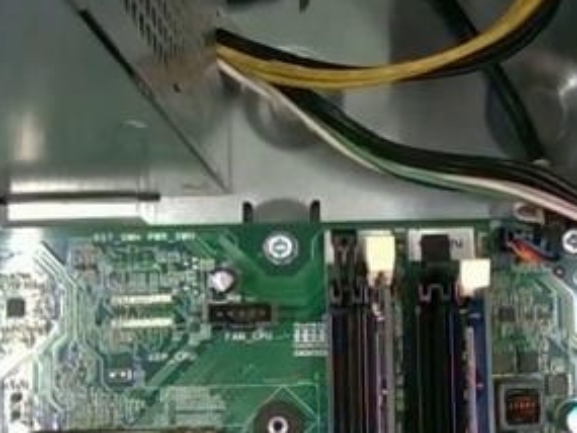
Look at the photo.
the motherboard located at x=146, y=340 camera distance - 197 millimetres
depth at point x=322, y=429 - 191 millimetres
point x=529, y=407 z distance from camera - 184 millimetres
